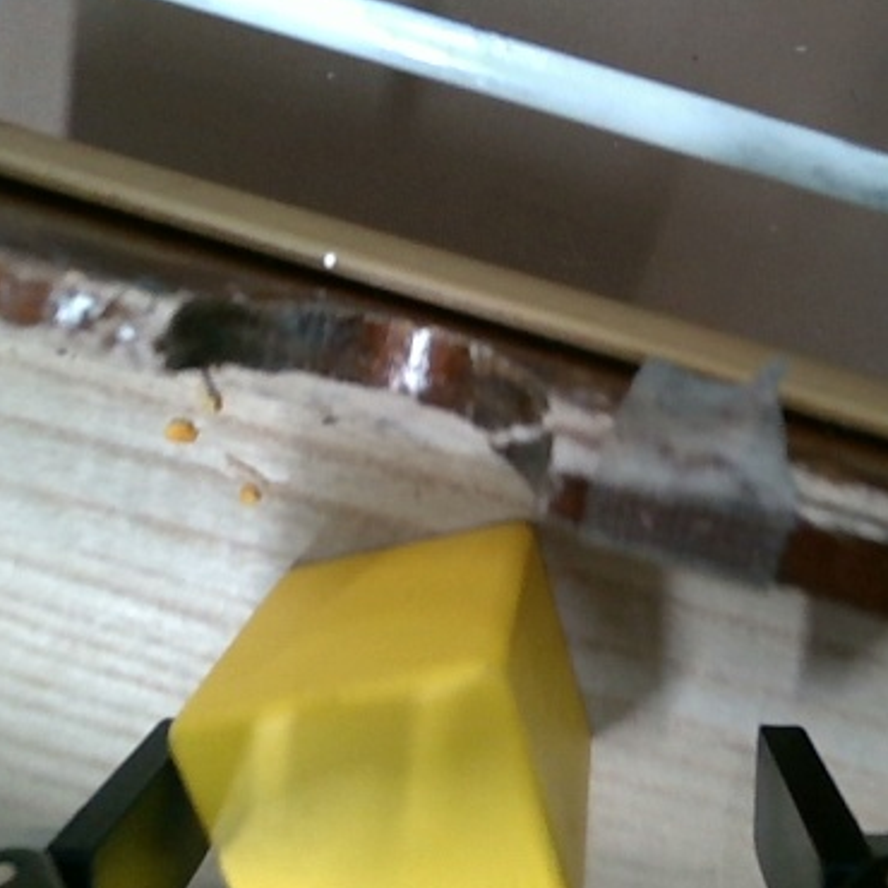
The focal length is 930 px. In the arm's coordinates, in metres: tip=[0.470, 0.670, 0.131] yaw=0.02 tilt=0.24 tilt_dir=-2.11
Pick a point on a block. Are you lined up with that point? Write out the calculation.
Block: pixel (385, 742)
Going straight down, the gripper lands at: (491, 747)
Gap right in the picture: about -0.008 m
Gap up in the picture: about 0.025 m
Picture right, in the arm's axes = (cos(yaw), sin(yaw)) = (cos(0.02), sin(0.02)) = (1.000, 0.020)
Picture up, in the arm's axes = (-sin(yaw), cos(yaw)) = (-0.020, 1.000)
Move = gap right * picture right + gap up * picture up = -0.008 * (1.000, 0.020) + 0.025 * (-0.020, 1.000) = (-0.009, 0.025) m
Target = tip + move = (0.470, 0.670) + (-0.009, 0.025) = (0.461, 0.695) m
Distance to move = sqrt((-0.009)^2 + 0.025^2) = 0.027 m
Lined up (within 0.02 m)? 0.027 >= 0.02, so no
